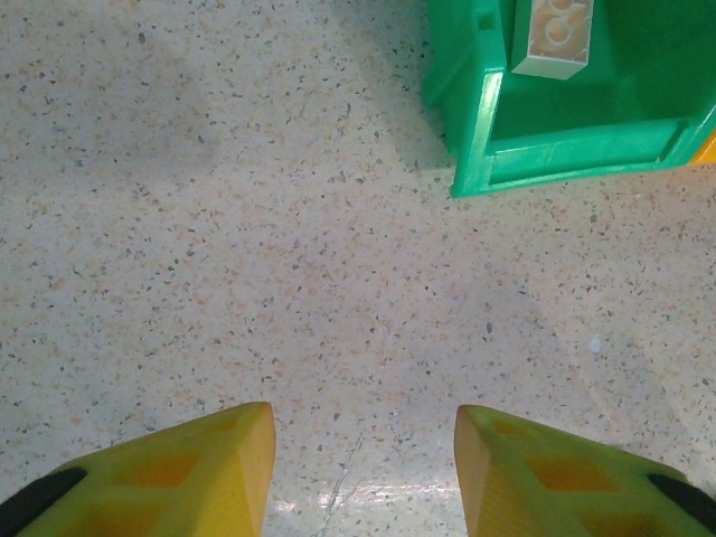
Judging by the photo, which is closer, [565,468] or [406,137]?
[565,468]

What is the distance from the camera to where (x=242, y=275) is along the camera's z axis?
0.223 meters

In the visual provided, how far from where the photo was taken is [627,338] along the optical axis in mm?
247

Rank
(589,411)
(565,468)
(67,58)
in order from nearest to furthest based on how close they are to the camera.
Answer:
1. (565,468)
2. (67,58)
3. (589,411)

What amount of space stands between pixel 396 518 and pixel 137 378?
15.6 centimetres

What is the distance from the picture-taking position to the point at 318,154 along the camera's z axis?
0.226 meters

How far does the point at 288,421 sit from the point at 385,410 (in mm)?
52

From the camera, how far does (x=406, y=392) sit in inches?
9.20

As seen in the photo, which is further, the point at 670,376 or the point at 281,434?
the point at 670,376

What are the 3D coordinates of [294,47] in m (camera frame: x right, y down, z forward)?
(-0.033, -0.114, 0.223)

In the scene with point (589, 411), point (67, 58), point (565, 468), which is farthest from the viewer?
point (589, 411)

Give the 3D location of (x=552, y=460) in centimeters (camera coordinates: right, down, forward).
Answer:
(3.1, 3.0, 6.8)

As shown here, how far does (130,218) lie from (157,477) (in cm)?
17.8

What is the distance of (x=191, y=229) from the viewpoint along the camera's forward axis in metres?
0.220

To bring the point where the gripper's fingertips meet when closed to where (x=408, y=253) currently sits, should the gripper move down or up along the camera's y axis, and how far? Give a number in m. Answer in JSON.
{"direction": "up", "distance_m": 0.042}

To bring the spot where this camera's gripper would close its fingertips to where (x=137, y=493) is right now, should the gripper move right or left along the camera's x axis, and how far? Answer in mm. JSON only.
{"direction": "left", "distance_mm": 31}

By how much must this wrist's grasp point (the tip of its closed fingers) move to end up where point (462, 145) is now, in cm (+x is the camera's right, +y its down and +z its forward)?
(4.3, -8.6, 9.2)

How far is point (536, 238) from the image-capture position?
24.0cm

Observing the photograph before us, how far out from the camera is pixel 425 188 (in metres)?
0.232

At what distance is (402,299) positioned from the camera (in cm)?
23.2

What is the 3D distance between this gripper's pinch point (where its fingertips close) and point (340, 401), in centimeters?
14.2

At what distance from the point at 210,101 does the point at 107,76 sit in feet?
0.168

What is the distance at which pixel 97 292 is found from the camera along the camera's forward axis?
0.709 ft

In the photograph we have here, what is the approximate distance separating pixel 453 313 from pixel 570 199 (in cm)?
9.2

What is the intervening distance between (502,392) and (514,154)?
0.419 feet

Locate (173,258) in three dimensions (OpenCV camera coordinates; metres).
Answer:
(-0.093, -0.004, 0.220)

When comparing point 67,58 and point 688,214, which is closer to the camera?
point 67,58
